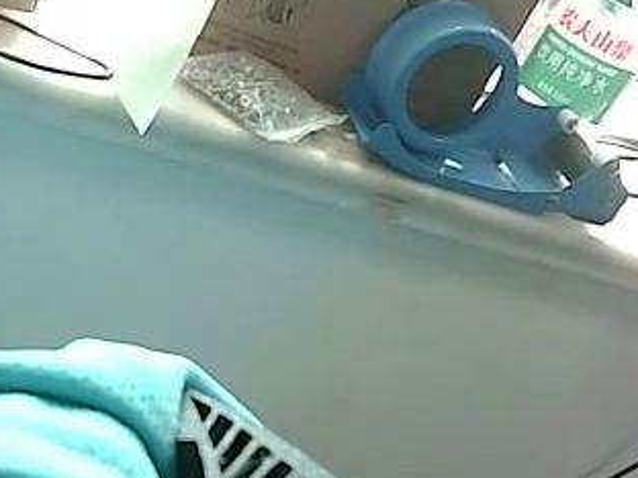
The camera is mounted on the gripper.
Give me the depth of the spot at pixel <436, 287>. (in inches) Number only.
21.7
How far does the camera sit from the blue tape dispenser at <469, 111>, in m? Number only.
0.538
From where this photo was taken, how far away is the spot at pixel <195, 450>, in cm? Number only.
12.0
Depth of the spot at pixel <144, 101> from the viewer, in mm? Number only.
430
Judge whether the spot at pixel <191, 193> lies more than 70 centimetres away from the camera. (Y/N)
N
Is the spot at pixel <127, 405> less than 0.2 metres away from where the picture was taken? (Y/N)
Y
